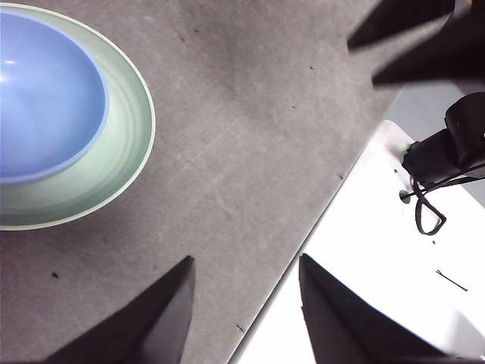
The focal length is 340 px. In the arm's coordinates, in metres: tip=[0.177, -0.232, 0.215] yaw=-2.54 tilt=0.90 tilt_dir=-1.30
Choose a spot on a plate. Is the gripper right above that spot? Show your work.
Plate: pixel (125, 152)
Spot straight below the gripper: (159, 318)
Gap right in the picture ≈ -0.049 m
Gap up in the picture ≈ 0.135 m
Picture right, in the arm's axes = (cos(yaw), sin(yaw)) = (cos(-2.54), sin(-2.54)) = (-0.824, -0.566)
Picture up, in the arm's axes = (-sin(yaw), cos(yaw)) = (0.566, -0.824)
Move = gap right × picture right + gap up × picture up = -0.049 × (-0.824, -0.566) + 0.135 × (0.566, -0.824) = (0.117, -0.084) m
New position = tip + move = (0.177, -0.232) + (0.117, -0.084) = (0.294, -0.316) m
Distance to move = √(0.117² + (-0.084)²) = 0.144 m
Lined up (within 0.02 m)? 0.144 ≥ 0.02, so no
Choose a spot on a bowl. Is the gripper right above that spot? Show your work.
Bowl: pixel (45, 99)
Spot straight below the gripper: (159, 318)
Gap right in the picture ≈ -0.119 m
Gap up in the picture ≈ 0.166 m
Picture right, in the arm's axes = (cos(yaw), sin(yaw)) = (cos(-2.54), sin(-2.54)) = (-0.824, -0.566)
Picture up, in the arm's axes = (-sin(yaw), cos(yaw)) = (0.566, -0.824)
Move = gap right × picture right + gap up × picture up = -0.119 × (-0.824, -0.566) + 0.166 × (0.566, -0.824) = (0.192, -0.069) m
New position = tip + move = (0.177, -0.232) + (0.192, -0.069) = (0.369, -0.301) m
Distance to move = √(0.192² + (-0.069)²) = 0.204 m
Lined up (within 0.02 m)? 0.204 ≥ 0.02, so no
